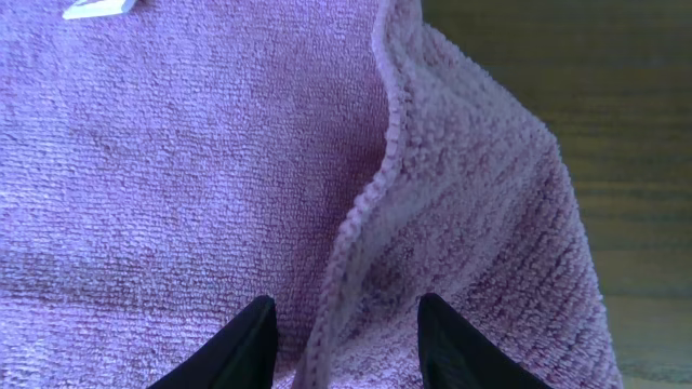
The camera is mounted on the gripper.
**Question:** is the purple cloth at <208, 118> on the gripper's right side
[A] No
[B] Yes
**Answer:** [A]

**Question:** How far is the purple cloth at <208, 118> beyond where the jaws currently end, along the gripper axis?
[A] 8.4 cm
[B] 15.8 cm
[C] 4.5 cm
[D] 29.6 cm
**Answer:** [C]

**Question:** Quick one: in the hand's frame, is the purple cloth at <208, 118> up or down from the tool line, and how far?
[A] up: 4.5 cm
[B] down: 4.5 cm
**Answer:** [A]

